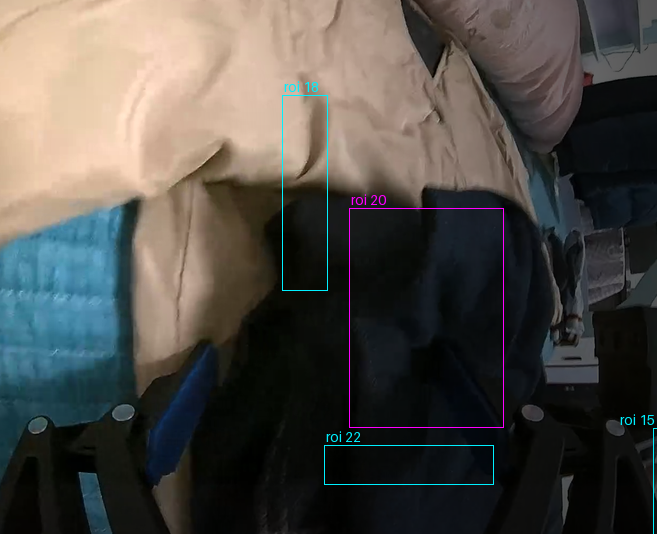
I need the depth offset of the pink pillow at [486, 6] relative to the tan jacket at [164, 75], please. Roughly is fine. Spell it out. nineteen centimetres
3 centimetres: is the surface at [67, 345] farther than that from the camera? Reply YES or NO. YES
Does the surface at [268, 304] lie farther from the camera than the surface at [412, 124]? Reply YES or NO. NO
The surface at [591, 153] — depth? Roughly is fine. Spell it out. forty-eight centimetres
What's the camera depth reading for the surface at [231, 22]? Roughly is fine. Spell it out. twelve centimetres
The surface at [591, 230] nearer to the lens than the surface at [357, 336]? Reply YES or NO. NO
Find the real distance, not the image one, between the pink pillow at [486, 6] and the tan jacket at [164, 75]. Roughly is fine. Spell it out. forty-one centimetres
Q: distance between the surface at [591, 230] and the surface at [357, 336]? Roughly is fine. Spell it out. one hundred thirty-seven centimetres
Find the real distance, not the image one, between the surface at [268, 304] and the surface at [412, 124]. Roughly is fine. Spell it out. twenty centimetres
